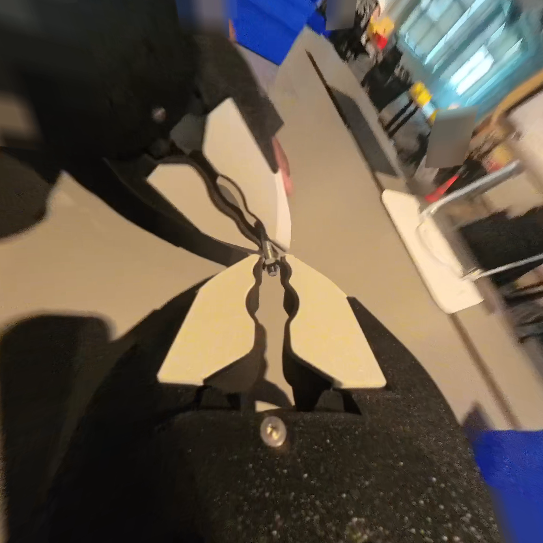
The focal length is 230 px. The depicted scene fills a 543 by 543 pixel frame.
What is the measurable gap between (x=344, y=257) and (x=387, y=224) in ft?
0.49

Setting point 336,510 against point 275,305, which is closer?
point 336,510

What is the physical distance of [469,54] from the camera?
476.3 cm

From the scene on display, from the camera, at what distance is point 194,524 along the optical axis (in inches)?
1.46

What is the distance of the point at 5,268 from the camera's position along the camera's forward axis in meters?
0.12

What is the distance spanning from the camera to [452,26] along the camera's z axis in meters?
4.71

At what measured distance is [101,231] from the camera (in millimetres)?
154

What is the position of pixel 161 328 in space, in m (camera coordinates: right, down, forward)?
(-0.037, 0.019, 0.077)

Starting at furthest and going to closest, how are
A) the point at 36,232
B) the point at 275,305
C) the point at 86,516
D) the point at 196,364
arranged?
the point at 275,305, the point at 36,232, the point at 196,364, the point at 86,516

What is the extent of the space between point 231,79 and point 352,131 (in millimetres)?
452

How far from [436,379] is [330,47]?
0.88 metres

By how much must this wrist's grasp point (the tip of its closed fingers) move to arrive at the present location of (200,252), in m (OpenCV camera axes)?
(-0.056, -0.004, 0.040)

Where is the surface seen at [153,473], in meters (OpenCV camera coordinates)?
(-0.022, 0.038, 0.043)

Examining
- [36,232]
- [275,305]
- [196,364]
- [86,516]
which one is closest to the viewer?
[86,516]

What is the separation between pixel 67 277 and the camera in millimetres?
134

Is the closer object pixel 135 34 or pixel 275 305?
pixel 135 34

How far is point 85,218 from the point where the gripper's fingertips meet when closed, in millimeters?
126

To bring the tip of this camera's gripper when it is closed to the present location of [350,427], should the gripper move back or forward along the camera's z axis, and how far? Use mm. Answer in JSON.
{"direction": "back", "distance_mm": 94}

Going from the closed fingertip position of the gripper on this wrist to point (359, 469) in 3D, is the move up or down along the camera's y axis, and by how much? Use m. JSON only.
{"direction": "down", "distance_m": 0.048}

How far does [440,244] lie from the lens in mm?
410

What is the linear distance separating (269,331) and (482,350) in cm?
35.2

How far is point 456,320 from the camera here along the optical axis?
13.27 inches

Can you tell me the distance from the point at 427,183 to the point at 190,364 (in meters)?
4.62

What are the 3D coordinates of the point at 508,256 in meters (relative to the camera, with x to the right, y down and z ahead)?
(2.054, -0.129, 1.978)

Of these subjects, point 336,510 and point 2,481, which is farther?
point 2,481

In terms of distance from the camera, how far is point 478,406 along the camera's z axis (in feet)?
0.89

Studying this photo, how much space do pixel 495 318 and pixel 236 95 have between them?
1.788 feet
